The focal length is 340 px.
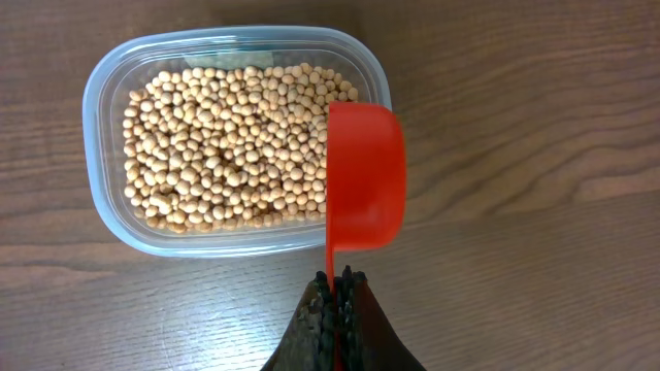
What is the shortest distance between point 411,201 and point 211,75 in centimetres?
16.7

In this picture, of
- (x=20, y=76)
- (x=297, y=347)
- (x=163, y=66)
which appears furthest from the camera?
(x=20, y=76)

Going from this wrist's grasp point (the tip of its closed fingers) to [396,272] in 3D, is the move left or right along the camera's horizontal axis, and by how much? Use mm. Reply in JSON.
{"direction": "right", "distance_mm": 55}

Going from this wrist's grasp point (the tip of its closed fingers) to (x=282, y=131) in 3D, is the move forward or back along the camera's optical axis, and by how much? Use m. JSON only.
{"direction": "forward", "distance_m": 0.106}

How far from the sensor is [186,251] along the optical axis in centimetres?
17.4

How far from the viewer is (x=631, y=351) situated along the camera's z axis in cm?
28.7

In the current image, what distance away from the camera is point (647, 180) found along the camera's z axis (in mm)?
281

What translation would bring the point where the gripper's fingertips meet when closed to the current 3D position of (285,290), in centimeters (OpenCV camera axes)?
(-3.1, 4.6, 15.9)

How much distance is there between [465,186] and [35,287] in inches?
12.85

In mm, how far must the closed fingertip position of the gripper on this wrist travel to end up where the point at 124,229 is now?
130

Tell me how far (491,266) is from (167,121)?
259 mm

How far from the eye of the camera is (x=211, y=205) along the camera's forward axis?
0.188m

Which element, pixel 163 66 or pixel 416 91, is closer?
pixel 163 66

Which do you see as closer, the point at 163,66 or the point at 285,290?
the point at 163,66

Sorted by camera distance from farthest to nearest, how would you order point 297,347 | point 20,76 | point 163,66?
point 20,76
point 163,66
point 297,347

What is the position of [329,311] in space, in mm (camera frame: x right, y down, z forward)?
(1, 30, 78)

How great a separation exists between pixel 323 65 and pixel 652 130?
0.288 m

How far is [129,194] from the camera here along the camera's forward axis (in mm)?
179

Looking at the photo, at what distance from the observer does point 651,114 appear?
27.8cm

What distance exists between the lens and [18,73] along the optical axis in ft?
0.749

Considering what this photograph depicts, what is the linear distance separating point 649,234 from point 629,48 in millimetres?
157

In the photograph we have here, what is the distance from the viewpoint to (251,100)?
197 millimetres

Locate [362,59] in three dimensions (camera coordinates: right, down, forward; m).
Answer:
(0.019, -0.067, 0.180)

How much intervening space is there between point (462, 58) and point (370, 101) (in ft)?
0.384

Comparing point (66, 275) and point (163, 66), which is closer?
point (163, 66)

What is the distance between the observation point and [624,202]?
28.0 cm

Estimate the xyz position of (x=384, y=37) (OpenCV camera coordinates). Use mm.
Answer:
(43, -111, 253)
